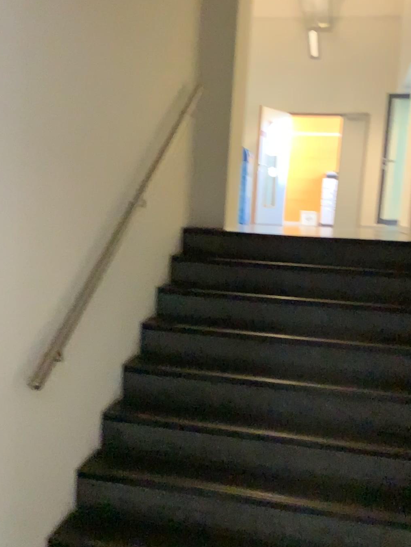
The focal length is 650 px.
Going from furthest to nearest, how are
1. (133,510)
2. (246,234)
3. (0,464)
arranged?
(246,234) > (133,510) > (0,464)

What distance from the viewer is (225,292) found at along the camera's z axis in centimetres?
373

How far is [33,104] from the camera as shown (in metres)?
2.05

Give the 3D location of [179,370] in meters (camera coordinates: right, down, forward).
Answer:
(-0.13, 0.49, 3.24)

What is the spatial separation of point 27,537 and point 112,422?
772 mm

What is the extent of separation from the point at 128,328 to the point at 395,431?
1.34m

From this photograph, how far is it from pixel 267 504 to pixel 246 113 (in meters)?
3.05

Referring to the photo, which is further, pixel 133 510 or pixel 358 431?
pixel 358 431

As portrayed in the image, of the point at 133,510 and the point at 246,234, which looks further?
the point at 246,234

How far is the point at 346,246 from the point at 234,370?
4.34 feet

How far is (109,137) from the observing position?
8.96 ft

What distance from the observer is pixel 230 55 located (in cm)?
449

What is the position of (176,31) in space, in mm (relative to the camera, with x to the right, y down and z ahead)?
(-162, -1341, 3626)

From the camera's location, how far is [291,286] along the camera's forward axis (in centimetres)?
376

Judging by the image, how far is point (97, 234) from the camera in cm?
264

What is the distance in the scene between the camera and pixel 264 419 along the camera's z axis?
2938mm

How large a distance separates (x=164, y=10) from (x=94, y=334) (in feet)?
5.78

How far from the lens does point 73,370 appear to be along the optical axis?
2.52 metres

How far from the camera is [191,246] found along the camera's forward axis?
4.03m

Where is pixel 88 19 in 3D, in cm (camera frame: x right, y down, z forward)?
(-43, -94, 241)

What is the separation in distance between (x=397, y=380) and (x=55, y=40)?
2106 mm

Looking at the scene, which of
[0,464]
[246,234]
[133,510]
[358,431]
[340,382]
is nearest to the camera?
[0,464]

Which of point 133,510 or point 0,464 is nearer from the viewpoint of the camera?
point 0,464
